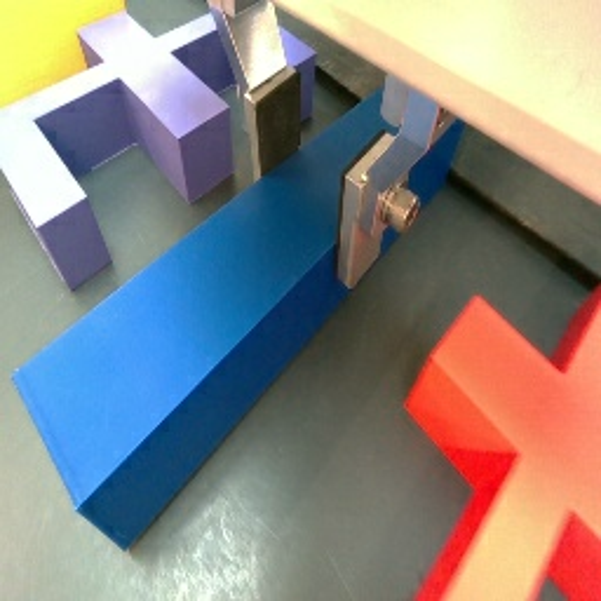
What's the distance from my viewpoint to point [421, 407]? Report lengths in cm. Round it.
14 centimeters
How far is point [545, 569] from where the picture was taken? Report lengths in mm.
120 millimeters
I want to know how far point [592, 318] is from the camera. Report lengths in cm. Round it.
13 centimeters
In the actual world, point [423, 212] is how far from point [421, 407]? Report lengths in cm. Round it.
9 centimeters
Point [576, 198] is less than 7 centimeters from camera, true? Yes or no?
no
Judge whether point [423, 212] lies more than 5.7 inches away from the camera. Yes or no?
yes
